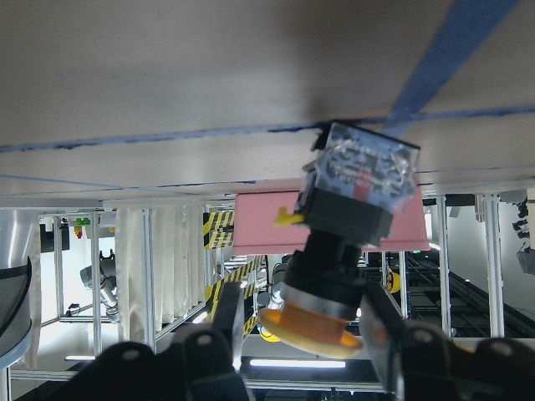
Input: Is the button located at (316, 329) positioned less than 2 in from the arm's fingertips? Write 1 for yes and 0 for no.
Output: 1
